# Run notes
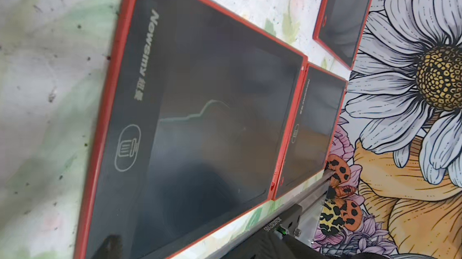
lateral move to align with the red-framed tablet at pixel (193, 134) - left 0.1 cm
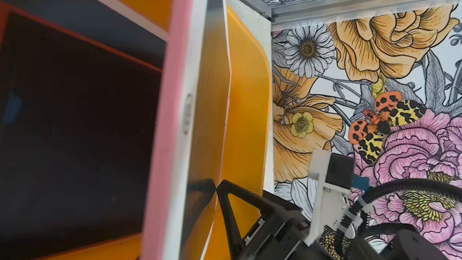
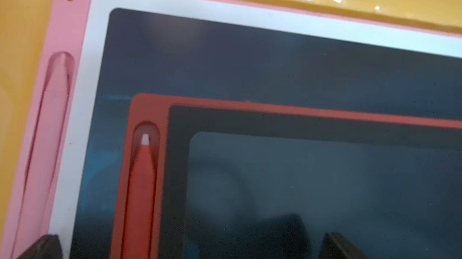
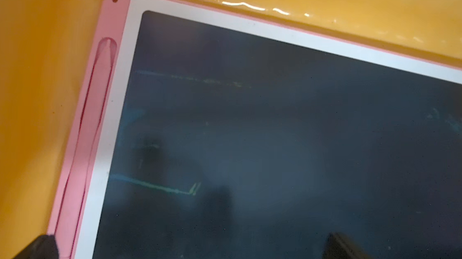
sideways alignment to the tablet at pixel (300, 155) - right 6.3 cm
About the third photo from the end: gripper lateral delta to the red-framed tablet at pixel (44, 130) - left 14.1 cm
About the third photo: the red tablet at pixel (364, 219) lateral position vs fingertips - right 7.0 cm
